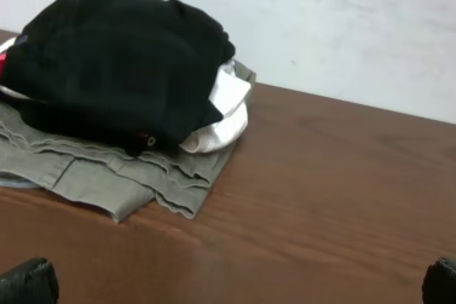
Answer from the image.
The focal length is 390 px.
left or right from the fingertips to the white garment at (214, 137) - Left
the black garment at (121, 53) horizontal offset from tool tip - 11.0 centimeters to the left
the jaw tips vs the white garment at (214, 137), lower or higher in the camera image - Lower
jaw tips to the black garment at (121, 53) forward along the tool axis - 27.7 centimeters
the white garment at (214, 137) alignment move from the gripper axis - 2.9 centimeters to the left and 9.1 centimeters down
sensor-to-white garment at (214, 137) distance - 37.6 centimeters
